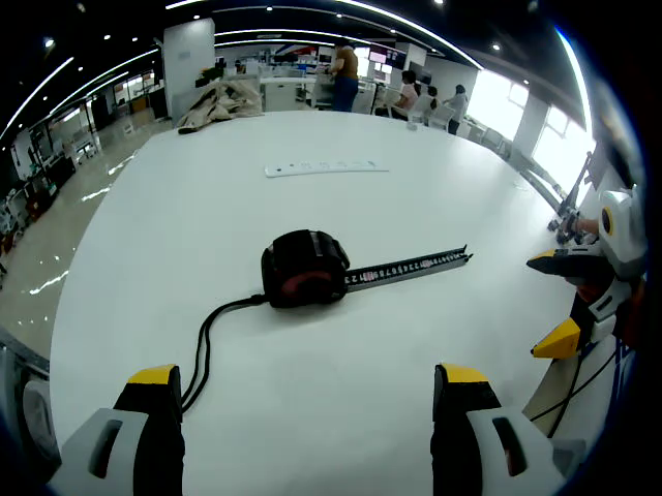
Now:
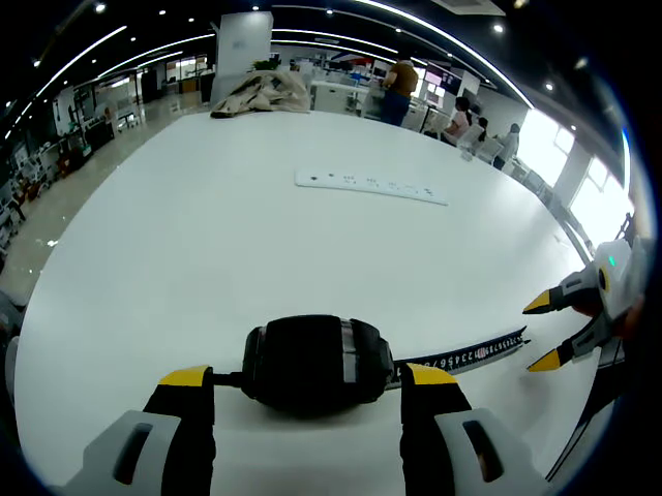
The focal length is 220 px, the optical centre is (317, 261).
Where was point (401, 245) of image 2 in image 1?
[352, 203]
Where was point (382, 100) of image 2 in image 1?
[330, 87]
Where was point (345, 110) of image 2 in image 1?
[296, 101]
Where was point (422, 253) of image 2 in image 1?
[369, 207]
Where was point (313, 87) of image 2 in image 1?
[262, 85]
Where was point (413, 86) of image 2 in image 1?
[358, 68]
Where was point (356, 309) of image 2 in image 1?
hidden
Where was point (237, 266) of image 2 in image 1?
[239, 235]
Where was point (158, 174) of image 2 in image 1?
[152, 188]
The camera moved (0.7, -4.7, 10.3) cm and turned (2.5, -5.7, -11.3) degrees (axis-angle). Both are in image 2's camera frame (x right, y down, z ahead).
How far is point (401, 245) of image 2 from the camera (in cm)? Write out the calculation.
In image 1: (352, 203)
Lens distortion: small
Without the rotation = (352, 203) rotated by (-2.5, 5.7, 11.3) degrees = (384, 222)
Shift in y = 222 - 245 = -23 px
Pixels from centre = 222 - 261 = -39 px
Depth = (focal length * move down - pixels from centre * move ahead) / shift = (220 * (-4.7) - (-39) * 10.3) / (-23) = (-1034 - (-401.7)) / (-23) = -632.3 / (-23) = 27.5 cm
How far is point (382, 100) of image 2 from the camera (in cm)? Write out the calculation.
In image 1: (330, 87)
Lens distortion: too large to triangulate
Depth by eye: about 233.5 cm
